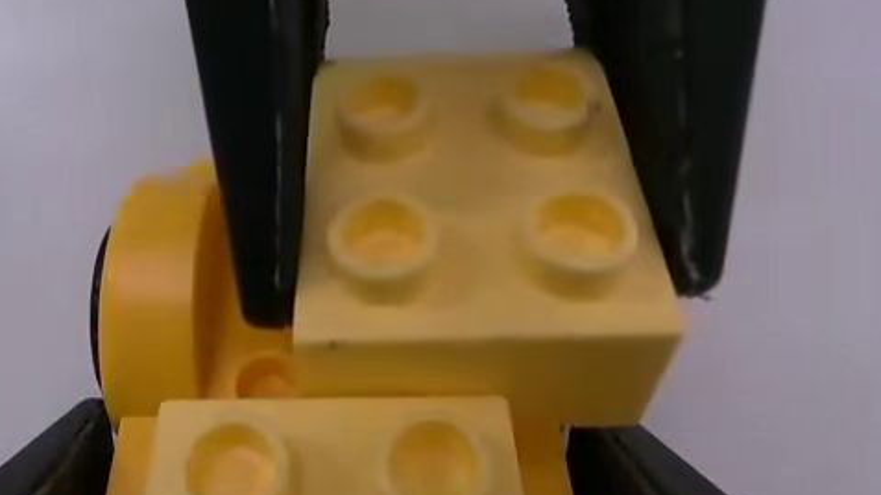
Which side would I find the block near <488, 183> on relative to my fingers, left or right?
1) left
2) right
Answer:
2
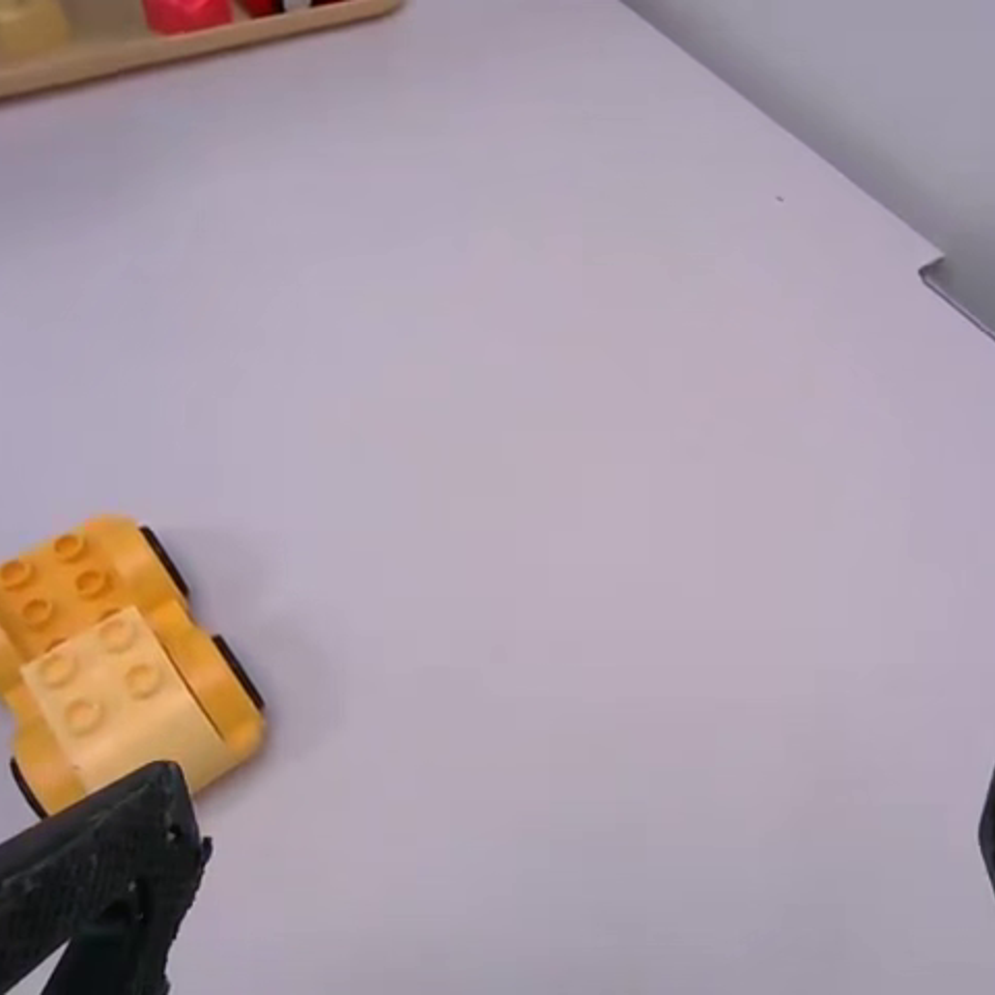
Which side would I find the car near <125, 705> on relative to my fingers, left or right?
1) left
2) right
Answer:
1
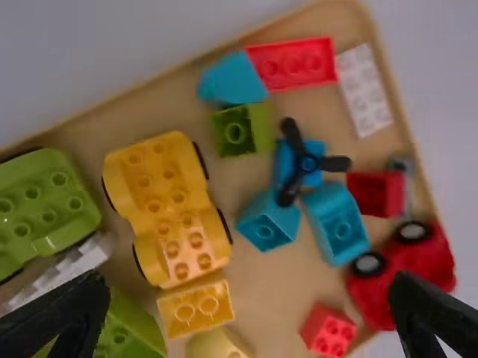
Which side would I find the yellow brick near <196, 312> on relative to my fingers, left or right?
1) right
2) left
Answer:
2
